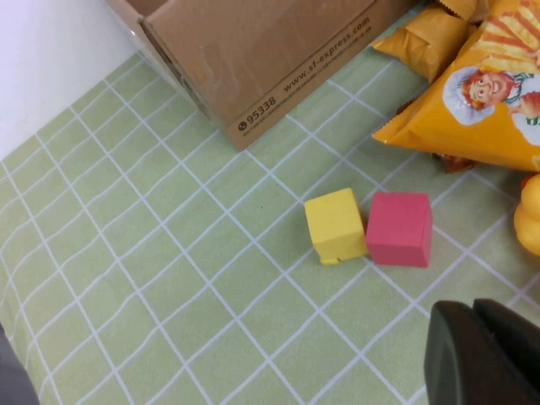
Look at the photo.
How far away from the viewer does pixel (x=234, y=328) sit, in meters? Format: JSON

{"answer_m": 0.369}

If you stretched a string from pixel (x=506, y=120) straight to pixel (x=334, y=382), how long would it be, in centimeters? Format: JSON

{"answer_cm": 18.7}

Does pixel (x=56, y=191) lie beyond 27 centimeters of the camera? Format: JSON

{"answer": true}

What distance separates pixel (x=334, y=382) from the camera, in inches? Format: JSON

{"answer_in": 12.8}

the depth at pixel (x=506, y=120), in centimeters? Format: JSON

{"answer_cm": 28.0}

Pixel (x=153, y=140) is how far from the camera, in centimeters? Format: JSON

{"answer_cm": 50.0}

